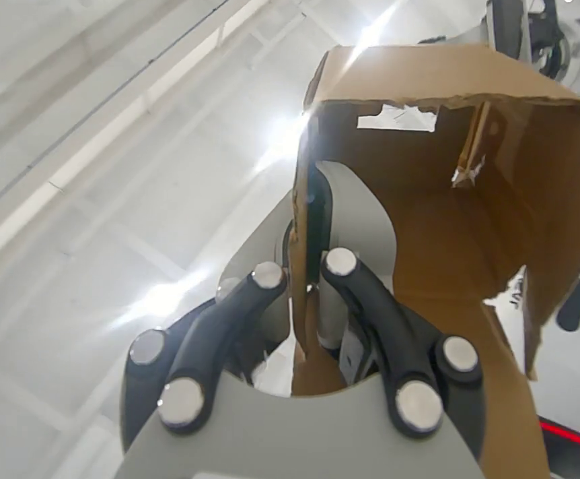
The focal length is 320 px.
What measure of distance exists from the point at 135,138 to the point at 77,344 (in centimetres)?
255.7

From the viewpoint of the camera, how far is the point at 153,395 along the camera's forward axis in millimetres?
71

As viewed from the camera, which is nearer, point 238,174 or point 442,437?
point 442,437

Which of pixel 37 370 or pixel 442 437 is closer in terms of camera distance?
pixel 442 437

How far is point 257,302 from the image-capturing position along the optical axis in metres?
0.08

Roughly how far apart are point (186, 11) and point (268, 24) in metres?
1.16

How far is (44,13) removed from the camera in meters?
3.07

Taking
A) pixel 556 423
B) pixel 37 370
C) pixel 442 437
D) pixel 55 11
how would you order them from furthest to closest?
pixel 37 370 → pixel 55 11 → pixel 556 423 → pixel 442 437

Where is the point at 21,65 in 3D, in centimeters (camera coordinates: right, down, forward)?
(-289.9, -183.0, 310.6)

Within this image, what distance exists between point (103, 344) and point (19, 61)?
10.850ft

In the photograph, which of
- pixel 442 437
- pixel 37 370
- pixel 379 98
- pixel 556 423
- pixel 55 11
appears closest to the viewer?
pixel 442 437

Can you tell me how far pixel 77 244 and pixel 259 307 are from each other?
15.066 feet

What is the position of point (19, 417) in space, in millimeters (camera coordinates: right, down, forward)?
(-3104, 2065, 3867)

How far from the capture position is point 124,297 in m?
3.97

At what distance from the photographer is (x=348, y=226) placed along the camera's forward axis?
9.4cm

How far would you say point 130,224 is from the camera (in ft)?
13.10

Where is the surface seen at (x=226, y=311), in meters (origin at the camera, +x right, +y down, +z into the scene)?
(-0.014, 0.017, 0.081)

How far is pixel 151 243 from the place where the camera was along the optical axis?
157.55 inches

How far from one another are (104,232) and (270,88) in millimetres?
2837

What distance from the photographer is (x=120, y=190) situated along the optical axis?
3.97m

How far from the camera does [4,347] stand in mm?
3814

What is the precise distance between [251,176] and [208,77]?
1532mm
